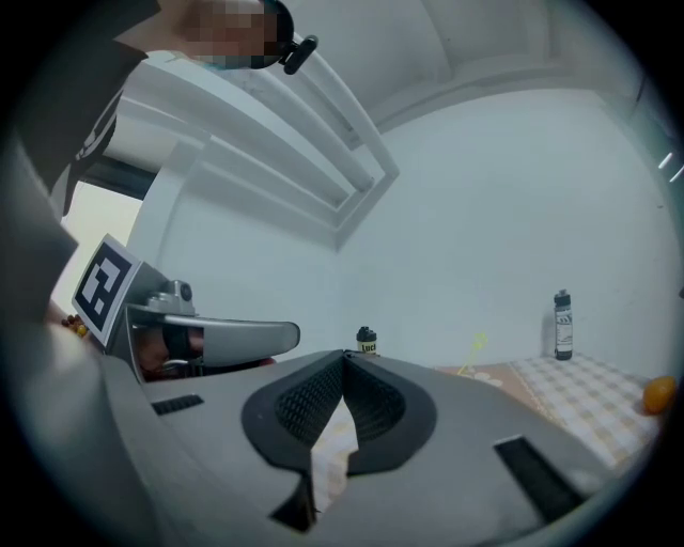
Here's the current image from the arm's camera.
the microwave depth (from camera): Not found
